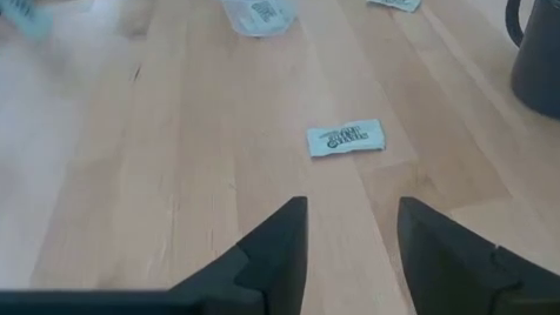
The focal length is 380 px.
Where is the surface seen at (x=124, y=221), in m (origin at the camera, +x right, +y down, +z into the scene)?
(-0.112, 0.047, 0.288)

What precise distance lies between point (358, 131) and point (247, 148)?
92 millimetres

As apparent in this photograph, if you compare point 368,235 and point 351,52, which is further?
point 351,52

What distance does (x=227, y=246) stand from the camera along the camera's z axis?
259 mm

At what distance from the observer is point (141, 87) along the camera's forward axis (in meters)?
0.404

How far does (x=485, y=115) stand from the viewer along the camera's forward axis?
0.986ft

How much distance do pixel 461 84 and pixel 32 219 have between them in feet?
1.207

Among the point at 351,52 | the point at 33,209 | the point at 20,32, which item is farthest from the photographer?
the point at 20,32

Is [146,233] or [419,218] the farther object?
[146,233]

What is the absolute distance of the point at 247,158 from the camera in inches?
12.28

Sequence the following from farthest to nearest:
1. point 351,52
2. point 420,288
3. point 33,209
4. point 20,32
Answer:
point 20,32
point 351,52
point 33,209
point 420,288

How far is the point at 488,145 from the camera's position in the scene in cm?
27.9

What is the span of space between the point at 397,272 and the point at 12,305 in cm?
21.8

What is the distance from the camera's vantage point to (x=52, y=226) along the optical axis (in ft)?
0.972

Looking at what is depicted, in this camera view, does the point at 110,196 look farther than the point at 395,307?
Yes

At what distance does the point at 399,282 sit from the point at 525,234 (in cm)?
8.8

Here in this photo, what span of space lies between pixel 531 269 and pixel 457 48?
0.357 meters

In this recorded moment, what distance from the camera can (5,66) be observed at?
0.478m

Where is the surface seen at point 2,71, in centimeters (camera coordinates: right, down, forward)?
(-31.7, -9.9, 47.0)

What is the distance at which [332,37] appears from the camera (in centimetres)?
41.5

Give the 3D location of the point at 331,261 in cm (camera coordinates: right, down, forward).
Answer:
(3.2, 6.5, 23.8)

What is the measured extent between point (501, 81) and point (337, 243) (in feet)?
0.716

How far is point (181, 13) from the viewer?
50.5 centimetres
